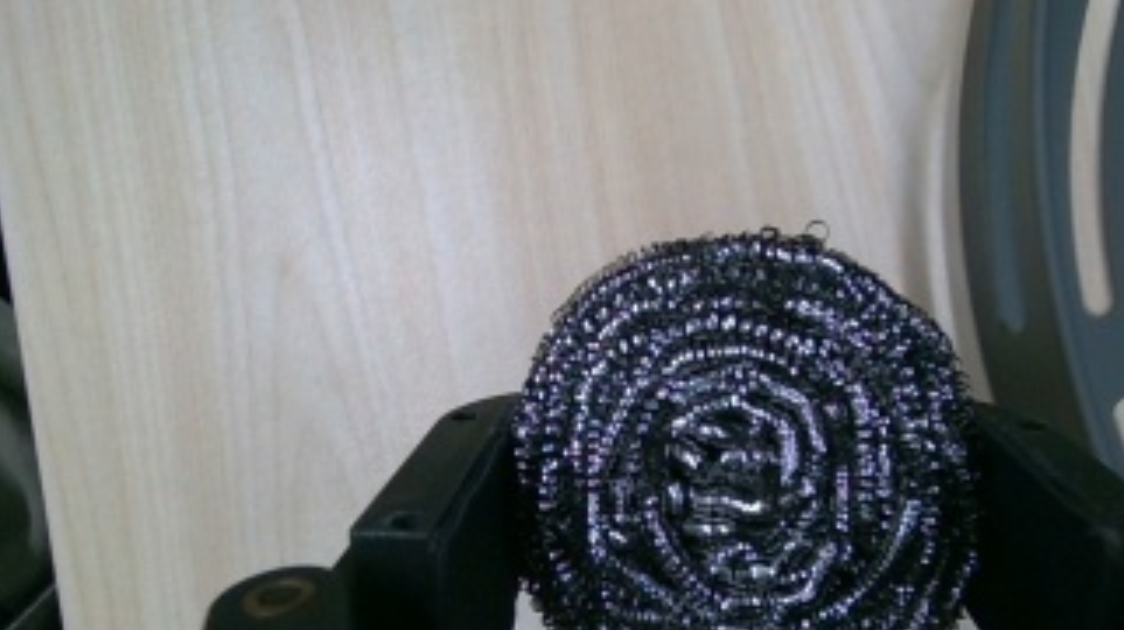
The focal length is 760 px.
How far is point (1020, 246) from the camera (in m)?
0.184
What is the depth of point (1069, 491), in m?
0.074
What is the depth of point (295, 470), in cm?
18.7
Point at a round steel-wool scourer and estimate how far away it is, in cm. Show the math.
Location: (740, 421)
Edge pixels: (524, 485), (968, 463)
Span in pixels = sqrt((968 - 524)**2 + (485 - 463)**2) = 445 px
True span ~ 5.0 cm
Distance from the camera = focal length * true span / span in pixels = 760 * 5.0 / 445 = 8.5 cm
